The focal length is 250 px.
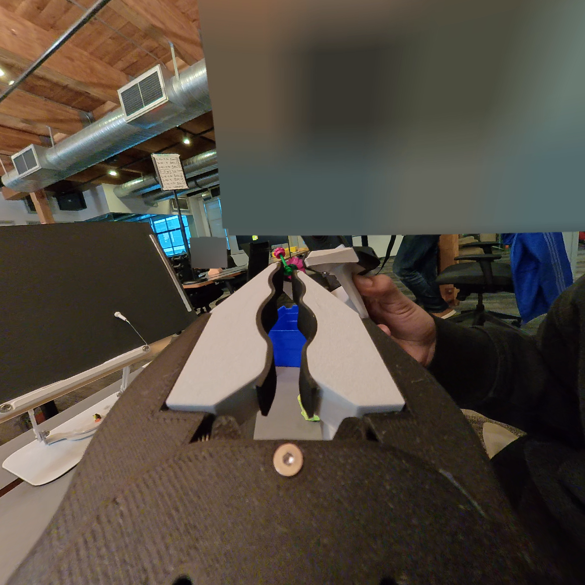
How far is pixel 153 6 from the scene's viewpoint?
2278 millimetres

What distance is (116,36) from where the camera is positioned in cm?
272.5

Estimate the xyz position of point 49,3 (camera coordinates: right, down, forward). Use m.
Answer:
(-2.263, -2.692, 2.286)

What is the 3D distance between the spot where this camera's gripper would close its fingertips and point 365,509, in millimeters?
122

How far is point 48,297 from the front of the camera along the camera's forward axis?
42.6 cm

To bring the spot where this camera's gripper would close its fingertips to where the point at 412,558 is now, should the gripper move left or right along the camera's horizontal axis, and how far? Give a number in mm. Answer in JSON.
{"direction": "right", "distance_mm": 19}

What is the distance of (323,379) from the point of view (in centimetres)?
7.1

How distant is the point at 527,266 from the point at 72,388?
2117mm

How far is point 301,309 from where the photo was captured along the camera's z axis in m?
0.104

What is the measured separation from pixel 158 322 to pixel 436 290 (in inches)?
84.28

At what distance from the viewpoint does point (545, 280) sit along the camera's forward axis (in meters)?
1.421

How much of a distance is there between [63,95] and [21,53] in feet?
4.448

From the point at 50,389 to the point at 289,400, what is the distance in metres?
0.385

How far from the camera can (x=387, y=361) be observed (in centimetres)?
7.6

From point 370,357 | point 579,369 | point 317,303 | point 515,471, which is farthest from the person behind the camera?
point 515,471

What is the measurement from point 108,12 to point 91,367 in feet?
12.613

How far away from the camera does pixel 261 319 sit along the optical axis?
3.69 inches

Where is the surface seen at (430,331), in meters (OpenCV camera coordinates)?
(0.134, 0.038, 0.238)

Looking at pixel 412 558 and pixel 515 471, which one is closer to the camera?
pixel 412 558

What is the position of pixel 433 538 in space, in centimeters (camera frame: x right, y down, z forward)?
(2.3, 4.1, 4.1)

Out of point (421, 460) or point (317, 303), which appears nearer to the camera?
point (421, 460)

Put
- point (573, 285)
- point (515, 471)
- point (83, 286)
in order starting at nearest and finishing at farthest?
point (573, 285) → point (515, 471) → point (83, 286)

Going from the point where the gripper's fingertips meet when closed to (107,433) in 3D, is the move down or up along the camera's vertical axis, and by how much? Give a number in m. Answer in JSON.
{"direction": "down", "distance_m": 0.048}

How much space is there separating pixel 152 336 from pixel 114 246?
215mm

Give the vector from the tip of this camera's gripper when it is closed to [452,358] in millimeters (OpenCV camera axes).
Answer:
(155, 78, 85)

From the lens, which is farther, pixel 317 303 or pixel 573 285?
pixel 573 285

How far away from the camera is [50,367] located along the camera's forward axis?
39.4 centimetres
